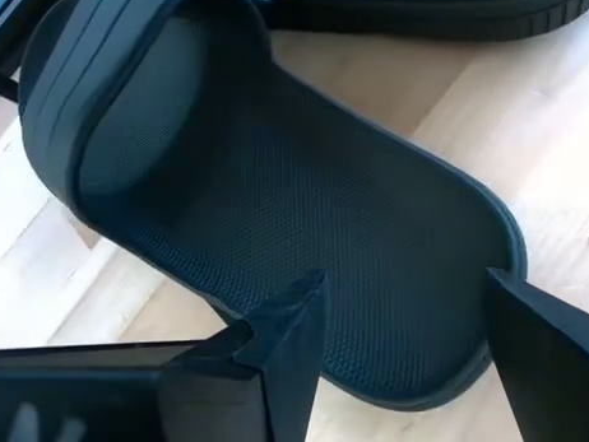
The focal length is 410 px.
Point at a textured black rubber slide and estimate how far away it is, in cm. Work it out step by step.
Pixel: (221, 170)
Edges: (190, 286), (335, 104)
Size in the image = √((335 − 190)² + (286 − 104)²) = 233 px
Actual size ≈ 9.3 cm
Depth = focal length × actual size / size in the image = 410 × 9.3 / 233 = 16.4 cm
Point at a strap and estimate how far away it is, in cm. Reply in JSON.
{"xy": [121, 10], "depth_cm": 12.5}
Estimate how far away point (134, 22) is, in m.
0.123
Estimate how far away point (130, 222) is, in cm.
17.0
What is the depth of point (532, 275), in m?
0.142
